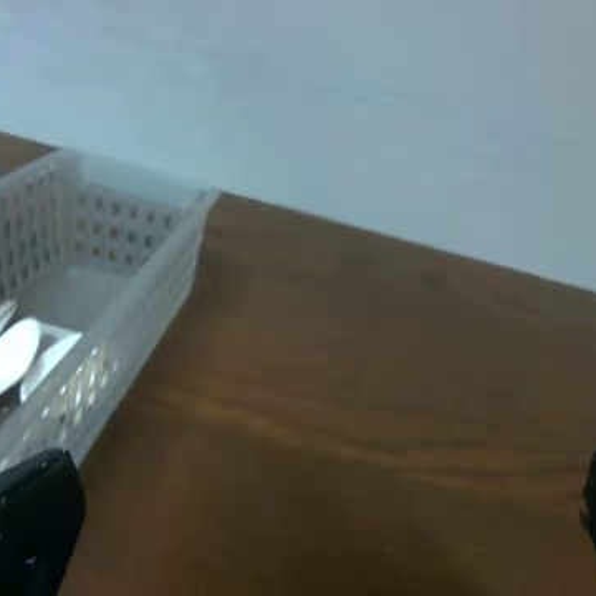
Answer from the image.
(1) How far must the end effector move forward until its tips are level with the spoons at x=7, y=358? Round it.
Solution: The spoons at x=7, y=358 is 0.19 m ahead.
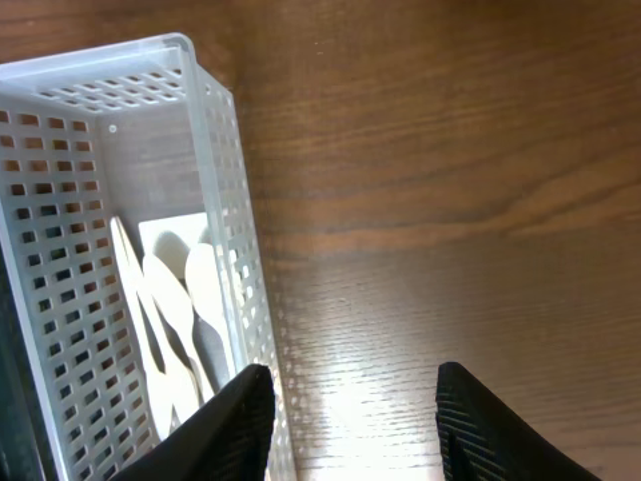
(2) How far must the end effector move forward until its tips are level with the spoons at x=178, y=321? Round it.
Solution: The spoons at x=178, y=321 is 0.19 m ahead.
